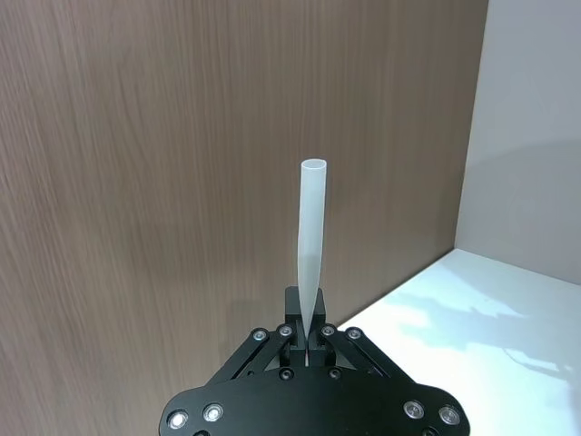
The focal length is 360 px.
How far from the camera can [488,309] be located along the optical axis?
606 mm

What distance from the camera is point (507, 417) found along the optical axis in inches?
15.82

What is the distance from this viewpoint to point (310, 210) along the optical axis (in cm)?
13.9

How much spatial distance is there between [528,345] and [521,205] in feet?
0.976

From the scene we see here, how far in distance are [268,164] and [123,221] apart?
0.159 metres

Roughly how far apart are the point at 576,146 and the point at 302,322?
691mm

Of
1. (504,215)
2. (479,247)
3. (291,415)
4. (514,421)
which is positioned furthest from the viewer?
(479,247)

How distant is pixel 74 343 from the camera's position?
295 mm

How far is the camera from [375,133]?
0.506 m

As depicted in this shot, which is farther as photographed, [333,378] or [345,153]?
[345,153]

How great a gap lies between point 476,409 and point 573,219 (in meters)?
0.442

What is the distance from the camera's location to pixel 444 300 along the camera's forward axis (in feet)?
2.074

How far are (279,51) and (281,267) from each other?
0.244 meters

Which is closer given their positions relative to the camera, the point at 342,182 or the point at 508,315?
the point at 342,182

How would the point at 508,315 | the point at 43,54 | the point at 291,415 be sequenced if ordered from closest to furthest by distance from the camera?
the point at 291,415 → the point at 43,54 → the point at 508,315

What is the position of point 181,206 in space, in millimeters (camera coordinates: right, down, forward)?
(-100, -12, 328)

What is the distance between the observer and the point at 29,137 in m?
0.234

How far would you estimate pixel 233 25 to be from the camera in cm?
31.1

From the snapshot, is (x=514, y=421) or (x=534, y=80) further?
(x=534, y=80)

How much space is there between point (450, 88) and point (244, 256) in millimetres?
484

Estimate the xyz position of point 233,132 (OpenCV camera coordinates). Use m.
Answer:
(-0.054, -0.084, 0.344)

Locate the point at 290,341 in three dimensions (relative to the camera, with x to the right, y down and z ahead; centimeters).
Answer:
(0.0, 4.8, 14.3)

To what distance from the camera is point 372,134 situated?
1.650 ft
